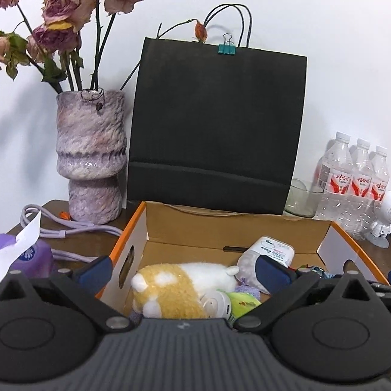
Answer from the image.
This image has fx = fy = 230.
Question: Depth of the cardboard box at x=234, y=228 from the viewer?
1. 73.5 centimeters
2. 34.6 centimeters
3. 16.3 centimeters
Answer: 2

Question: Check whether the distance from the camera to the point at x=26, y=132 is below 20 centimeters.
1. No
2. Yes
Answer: 1

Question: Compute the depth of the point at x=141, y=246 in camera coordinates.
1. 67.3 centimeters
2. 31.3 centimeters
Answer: 2

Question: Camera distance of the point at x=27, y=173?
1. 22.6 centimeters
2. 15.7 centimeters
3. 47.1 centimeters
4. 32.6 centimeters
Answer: 3

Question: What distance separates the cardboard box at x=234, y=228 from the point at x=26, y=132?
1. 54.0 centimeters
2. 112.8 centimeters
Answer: 1

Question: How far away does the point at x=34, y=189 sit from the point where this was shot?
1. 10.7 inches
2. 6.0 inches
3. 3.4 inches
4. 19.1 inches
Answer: 4

